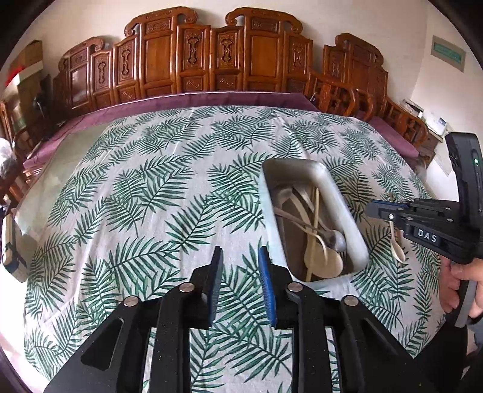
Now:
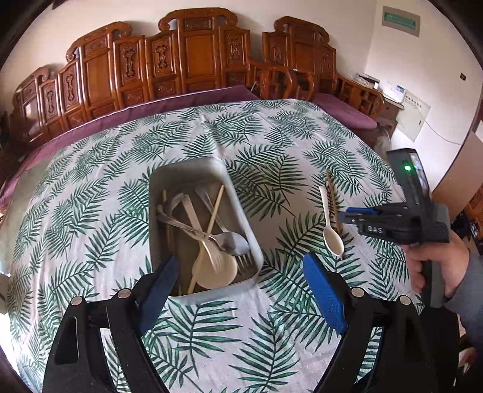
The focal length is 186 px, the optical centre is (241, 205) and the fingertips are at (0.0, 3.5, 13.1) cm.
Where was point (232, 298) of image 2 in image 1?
[330, 288]
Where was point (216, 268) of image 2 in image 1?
[326, 261]
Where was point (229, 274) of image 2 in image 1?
[337, 267]
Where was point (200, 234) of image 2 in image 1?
[310, 229]
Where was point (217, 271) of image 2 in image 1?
[326, 263]
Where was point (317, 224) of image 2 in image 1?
[385, 235]
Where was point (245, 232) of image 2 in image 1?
[345, 233]
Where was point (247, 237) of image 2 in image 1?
[347, 237]
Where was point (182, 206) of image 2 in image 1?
[290, 201]
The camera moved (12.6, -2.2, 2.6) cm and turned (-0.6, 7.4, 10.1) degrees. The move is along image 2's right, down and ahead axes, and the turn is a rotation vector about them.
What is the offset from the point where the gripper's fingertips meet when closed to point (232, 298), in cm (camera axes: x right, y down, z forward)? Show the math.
Match in image 1: (330, 288)
Lens distortion: too large to triangulate
Depth: about 21.2 cm
Right of the camera: about -1.0 cm
Down from the camera: about 11.5 cm
Offset = (right, down, depth) - fingertips = (-1.0, 11.5, 21.2) - (0.0, 3.5, 13.1) = (-1.0, 8.0, 8.1) cm
Between the fingers? no
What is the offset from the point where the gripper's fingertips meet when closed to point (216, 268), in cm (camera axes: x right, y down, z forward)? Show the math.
Match in image 1: (326, 261)
Lens distortion: too large to triangulate
Depth: about 21.2 cm
Right of the camera: about -2.9 cm
Down from the camera: about 7.5 cm
Offset = (right, down, depth) - fingertips = (-2.9, 7.5, 21.2) - (0.0, 3.5, 13.1) = (-2.9, 4.0, 8.1) cm
Between the fingers? no
